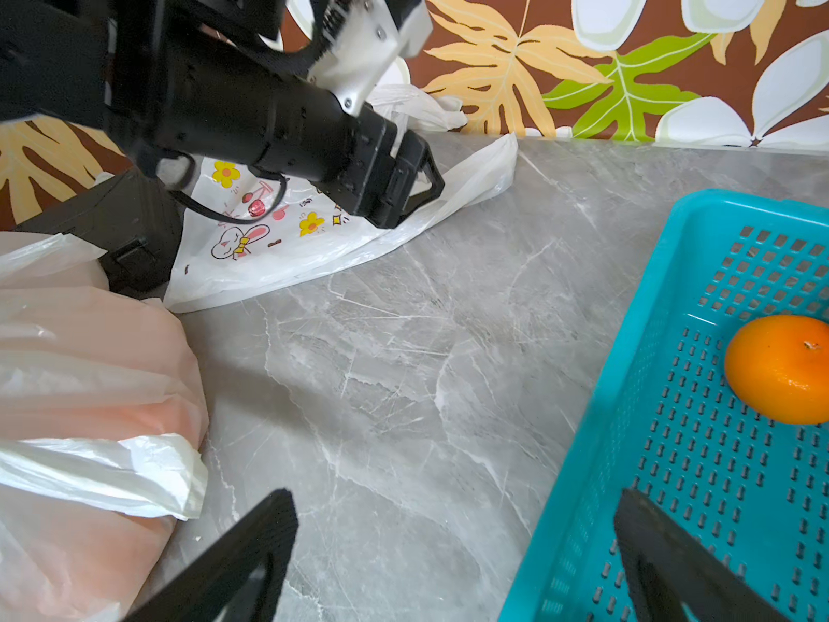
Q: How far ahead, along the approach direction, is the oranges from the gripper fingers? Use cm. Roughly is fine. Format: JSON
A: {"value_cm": 14}
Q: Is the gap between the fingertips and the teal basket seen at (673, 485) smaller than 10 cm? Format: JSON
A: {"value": false}
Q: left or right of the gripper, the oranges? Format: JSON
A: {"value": "right"}
